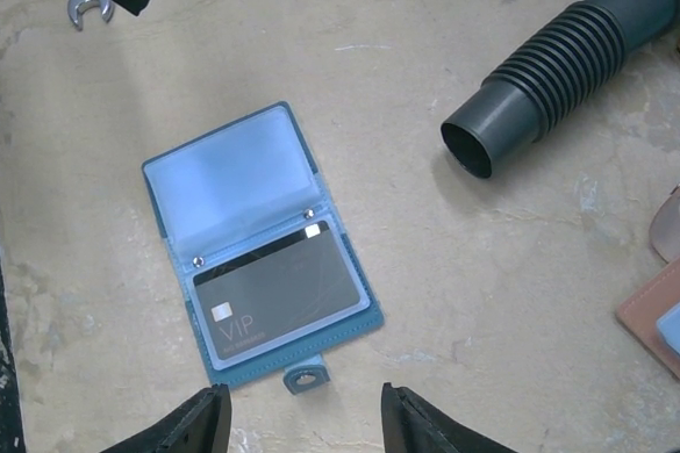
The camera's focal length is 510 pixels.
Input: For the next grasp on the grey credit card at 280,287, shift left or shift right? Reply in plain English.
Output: Compared with the jaws, the grey credit card at 280,287 is off to the left.
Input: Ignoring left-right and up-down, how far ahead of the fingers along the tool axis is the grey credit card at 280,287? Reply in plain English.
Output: To be level with the grey credit card at 280,287, the gripper must still advance 12.8 cm.
